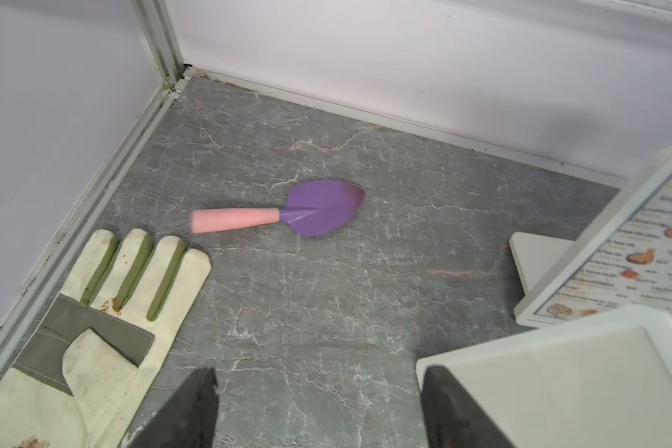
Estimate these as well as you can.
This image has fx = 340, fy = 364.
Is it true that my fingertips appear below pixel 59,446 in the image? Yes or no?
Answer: No.
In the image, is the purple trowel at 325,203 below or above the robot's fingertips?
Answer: Above.
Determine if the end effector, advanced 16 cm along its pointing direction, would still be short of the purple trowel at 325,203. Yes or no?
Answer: Yes.
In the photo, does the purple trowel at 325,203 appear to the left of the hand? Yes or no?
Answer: No.
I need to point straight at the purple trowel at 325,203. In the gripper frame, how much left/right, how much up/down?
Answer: Right by 1.8 cm, then down by 11.2 cm.
